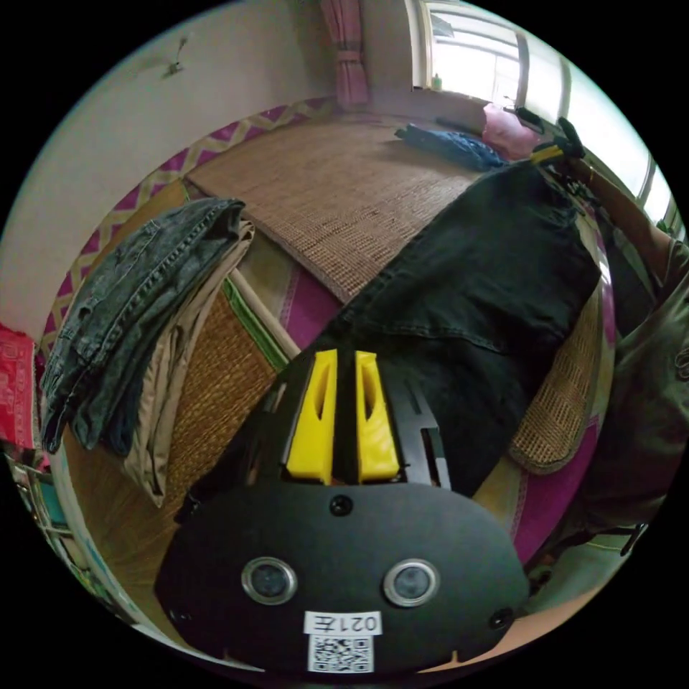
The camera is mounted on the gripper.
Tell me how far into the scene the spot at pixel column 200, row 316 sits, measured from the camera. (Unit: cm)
It's roughly 24.5 cm from the lens.
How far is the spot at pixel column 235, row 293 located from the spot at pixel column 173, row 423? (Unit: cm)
I'd say 20.0 cm.
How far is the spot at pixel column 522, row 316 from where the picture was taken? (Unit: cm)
Somewhere near 22.3 cm.
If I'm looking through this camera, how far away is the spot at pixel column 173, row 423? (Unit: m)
Close to 0.198 m.
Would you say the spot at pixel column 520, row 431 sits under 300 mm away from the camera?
Yes
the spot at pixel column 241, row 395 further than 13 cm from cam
Yes
